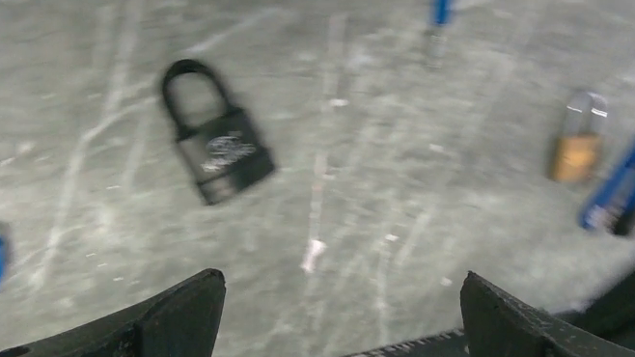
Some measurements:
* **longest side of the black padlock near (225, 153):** 0.089 metres.
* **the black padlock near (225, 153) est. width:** 0.047 metres.
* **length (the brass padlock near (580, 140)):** 0.103 metres.
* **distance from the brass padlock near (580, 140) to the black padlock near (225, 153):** 0.397 metres.
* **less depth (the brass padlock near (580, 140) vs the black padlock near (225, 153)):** The black padlock.
